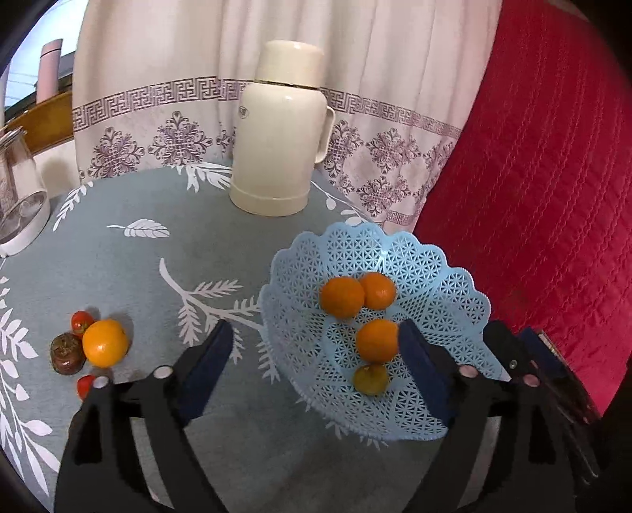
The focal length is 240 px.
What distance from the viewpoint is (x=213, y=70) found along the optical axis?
33.9 cm

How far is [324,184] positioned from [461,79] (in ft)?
2.561

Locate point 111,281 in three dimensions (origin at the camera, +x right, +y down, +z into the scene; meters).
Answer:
(-0.216, 0.025, 0.192)

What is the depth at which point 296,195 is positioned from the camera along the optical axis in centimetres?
34.2

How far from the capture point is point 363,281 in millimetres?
231

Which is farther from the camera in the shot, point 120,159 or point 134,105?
point 120,159

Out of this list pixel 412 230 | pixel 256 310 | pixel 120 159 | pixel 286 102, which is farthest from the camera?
pixel 412 230

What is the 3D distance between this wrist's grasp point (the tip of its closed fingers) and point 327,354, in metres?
0.081

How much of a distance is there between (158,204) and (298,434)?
13.56 inches

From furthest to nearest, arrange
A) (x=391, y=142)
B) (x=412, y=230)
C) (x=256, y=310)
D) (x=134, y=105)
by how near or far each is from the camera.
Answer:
(x=412, y=230)
(x=391, y=142)
(x=134, y=105)
(x=256, y=310)

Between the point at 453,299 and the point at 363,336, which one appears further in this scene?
the point at 453,299

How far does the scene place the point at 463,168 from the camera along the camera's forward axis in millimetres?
841

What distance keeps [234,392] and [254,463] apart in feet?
0.188

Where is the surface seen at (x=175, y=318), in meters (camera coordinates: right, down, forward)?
(-0.123, 0.054, 0.187)

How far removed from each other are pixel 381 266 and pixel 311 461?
8.19 inches

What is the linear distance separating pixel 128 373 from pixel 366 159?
75.8cm

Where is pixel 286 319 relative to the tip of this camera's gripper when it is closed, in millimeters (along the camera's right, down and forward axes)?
(-21, 12, 53)

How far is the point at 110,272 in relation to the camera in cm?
19.9

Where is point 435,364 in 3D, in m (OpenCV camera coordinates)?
(0.044, 0.039, 0.074)

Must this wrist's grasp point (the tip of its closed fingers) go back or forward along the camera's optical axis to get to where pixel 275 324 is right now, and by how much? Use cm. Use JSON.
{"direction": "forward", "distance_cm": 3.2}

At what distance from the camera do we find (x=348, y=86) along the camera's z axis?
44.7 cm

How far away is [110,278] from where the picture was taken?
7.62 inches

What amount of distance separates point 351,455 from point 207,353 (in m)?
0.136

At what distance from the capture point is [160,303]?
7.62 inches

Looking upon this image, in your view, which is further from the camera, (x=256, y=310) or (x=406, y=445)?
(x=256, y=310)

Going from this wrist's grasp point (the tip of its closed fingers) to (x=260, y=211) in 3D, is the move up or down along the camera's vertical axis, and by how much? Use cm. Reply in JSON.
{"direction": "up", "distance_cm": 10.1}

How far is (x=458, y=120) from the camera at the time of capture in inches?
29.75
